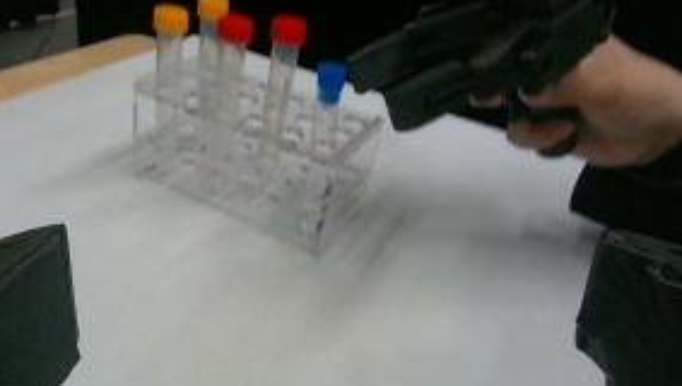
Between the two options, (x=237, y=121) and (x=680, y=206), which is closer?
(x=237, y=121)

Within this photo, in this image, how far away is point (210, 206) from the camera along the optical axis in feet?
1.184

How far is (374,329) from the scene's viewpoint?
11.66 inches

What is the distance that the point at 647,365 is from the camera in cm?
8.2

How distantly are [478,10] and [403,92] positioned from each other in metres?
0.089

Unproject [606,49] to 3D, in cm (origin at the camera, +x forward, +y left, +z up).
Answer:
(31.8, -14.7, 8.0)

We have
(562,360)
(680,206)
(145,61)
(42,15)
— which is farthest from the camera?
(42,15)

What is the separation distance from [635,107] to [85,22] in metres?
1.458

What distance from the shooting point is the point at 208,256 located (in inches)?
12.44

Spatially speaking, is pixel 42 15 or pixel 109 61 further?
pixel 42 15

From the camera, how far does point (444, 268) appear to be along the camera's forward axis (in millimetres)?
358

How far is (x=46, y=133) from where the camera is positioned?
1.304 feet

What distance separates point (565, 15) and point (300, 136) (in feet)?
0.500

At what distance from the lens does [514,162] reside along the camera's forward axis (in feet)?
1.735

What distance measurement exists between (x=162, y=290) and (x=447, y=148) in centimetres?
33.1

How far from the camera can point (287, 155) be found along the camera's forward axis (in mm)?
326

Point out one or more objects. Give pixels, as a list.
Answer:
- clear plastic rack [259,172]

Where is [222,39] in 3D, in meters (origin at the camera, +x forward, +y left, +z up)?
(0.308, 0.070, 0.090)
